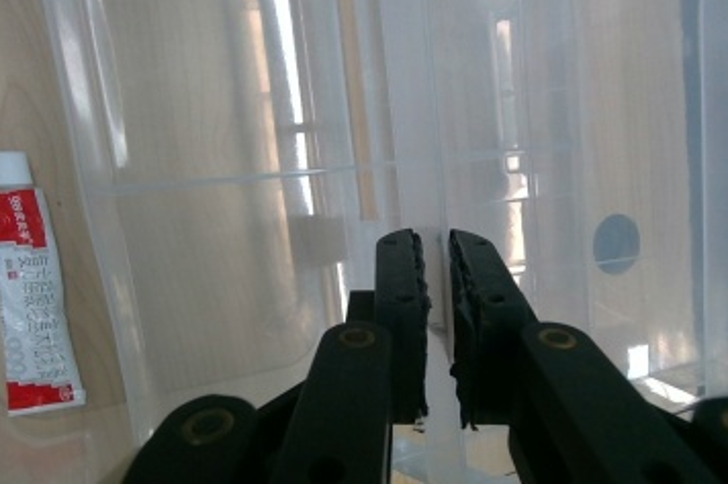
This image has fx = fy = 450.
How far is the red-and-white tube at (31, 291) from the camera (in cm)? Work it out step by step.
True size: about 11.5 cm
Endpoints: (11, 151), (48, 410)
Size in pixels = sqrt((48 - 11)^2 + (410 - 151)^2) = 262 px
Depth = focal length * true size / size in pixels = 450 * 11.5 / 262 = 19.8 cm
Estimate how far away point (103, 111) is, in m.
0.203
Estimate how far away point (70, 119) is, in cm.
19.7
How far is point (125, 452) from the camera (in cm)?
21.9
